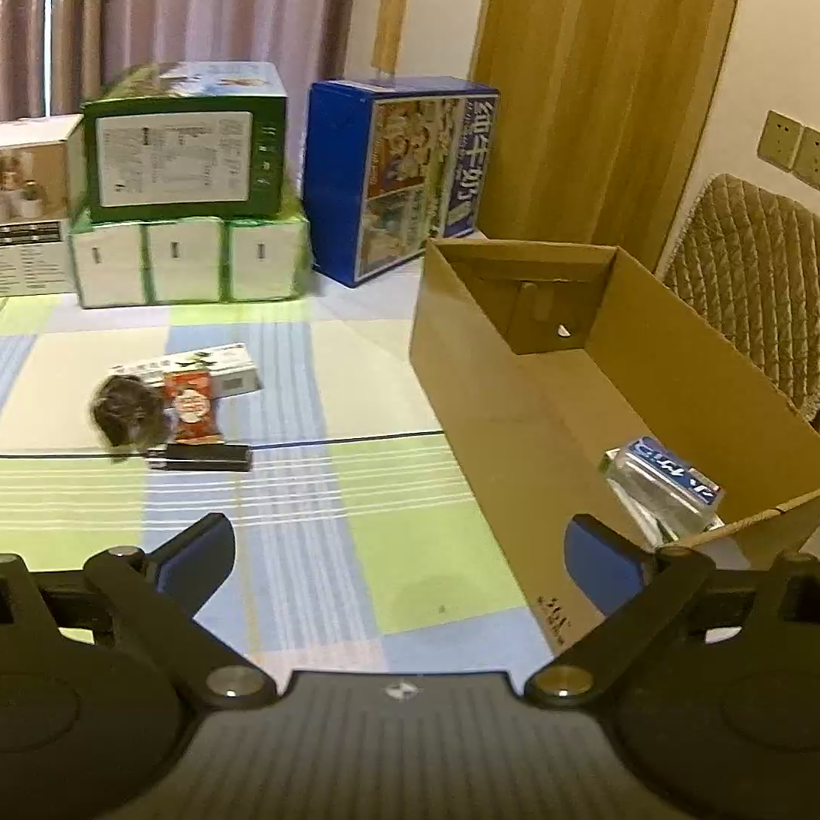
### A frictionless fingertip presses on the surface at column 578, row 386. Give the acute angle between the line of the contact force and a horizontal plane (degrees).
88

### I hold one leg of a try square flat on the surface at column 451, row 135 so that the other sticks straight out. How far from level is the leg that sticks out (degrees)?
2

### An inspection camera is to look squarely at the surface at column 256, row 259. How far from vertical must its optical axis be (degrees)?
89

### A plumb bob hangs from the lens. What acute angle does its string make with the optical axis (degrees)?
50

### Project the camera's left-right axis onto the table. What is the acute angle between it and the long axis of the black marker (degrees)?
9

